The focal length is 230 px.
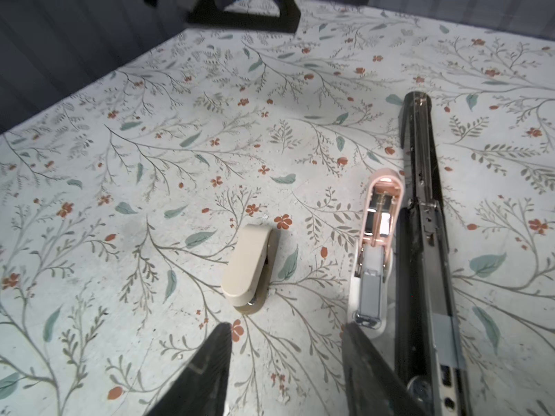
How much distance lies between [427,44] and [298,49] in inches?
7.92

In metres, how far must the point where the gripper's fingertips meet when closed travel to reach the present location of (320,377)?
0.094

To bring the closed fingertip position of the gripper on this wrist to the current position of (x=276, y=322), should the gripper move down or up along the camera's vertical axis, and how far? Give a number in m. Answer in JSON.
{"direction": "down", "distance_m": 0.035}

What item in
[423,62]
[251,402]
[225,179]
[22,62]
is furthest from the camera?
[22,62]

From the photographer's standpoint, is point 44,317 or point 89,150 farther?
point 89,150

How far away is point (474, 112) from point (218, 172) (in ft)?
1.005

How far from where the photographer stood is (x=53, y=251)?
0.828ft

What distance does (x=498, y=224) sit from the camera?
19.3 cm

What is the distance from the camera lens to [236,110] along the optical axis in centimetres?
33.0

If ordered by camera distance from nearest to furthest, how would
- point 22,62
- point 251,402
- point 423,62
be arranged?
point 251,402 → point 423,62 → point 22,62

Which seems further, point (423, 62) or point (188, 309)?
point (423, 62)

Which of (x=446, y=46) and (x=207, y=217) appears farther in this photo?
(x=446, y=46)

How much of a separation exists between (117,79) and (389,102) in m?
0.460

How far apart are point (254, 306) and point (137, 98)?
373 mm

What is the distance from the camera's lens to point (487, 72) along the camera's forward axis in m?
0.292

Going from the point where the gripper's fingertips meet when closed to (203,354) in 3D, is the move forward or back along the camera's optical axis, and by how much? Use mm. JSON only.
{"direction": "back", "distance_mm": 18}

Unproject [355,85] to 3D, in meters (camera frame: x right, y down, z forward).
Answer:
(0.109, -0.162, 0.320)

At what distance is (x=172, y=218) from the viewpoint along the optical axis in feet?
0.823

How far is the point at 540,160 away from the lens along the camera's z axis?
0.217 m

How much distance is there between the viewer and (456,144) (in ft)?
0.795

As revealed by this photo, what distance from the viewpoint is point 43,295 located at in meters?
0.228

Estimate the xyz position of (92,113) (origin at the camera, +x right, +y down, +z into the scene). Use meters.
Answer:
(-0.292, -0.140, 0.380)

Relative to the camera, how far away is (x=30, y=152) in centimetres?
35.1

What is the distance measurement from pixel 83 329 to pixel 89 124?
0.968 feet

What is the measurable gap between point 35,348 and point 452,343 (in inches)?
12.23

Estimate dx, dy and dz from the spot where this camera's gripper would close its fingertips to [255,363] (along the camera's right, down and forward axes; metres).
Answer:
(-0.018, 0.057, 0.077)

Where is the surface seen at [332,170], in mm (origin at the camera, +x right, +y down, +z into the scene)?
(60, -39, 251)
